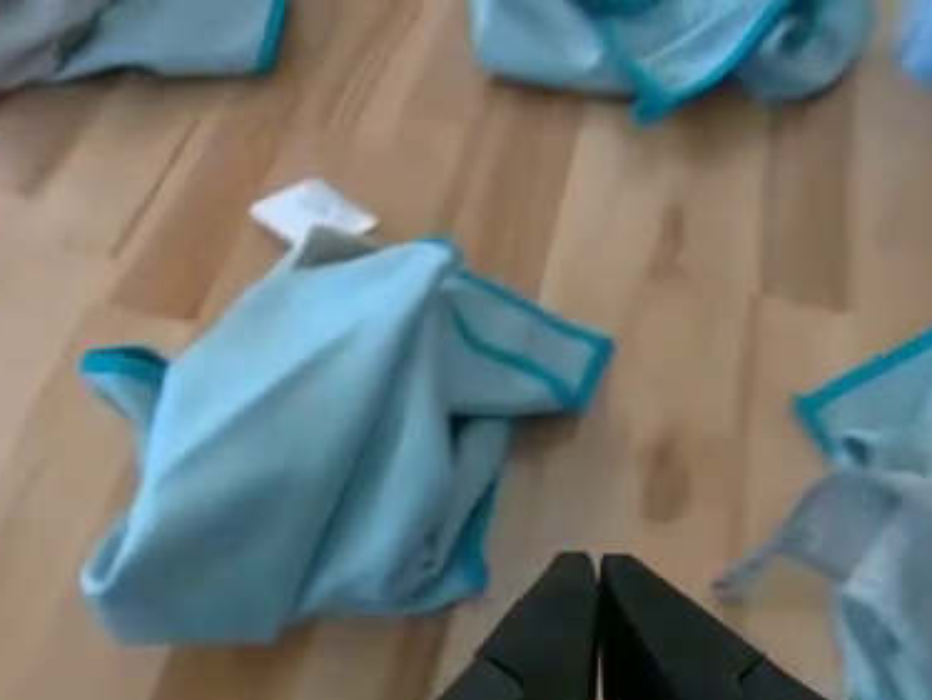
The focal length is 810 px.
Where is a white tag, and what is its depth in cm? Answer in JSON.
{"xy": [300, 200], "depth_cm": 35.6}
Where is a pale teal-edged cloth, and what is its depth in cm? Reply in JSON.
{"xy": [327, 419], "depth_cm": 24.4}
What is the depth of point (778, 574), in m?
0.29
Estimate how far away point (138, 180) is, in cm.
35.8
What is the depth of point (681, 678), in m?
0.07
